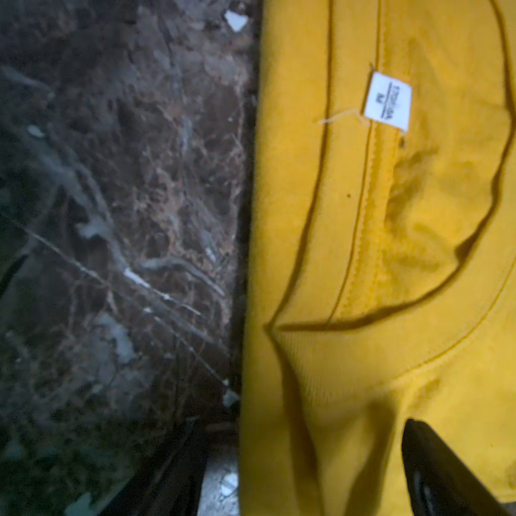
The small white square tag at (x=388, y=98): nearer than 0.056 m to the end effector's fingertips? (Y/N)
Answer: N
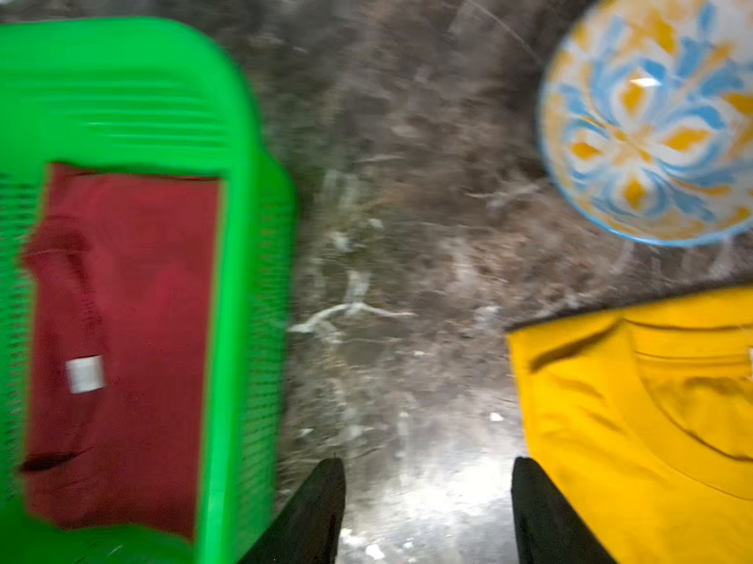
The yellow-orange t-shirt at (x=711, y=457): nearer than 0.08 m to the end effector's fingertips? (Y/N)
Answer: N
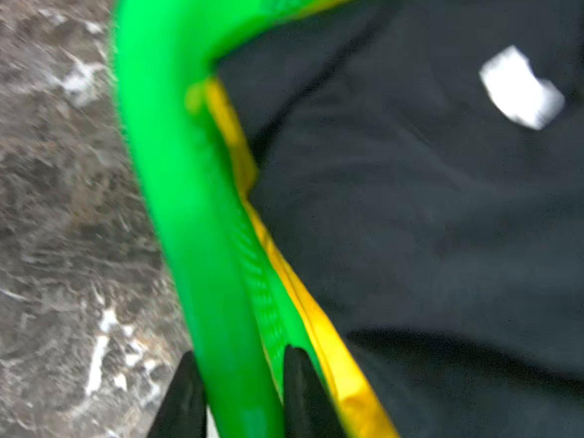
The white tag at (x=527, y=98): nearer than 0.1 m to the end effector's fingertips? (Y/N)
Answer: N
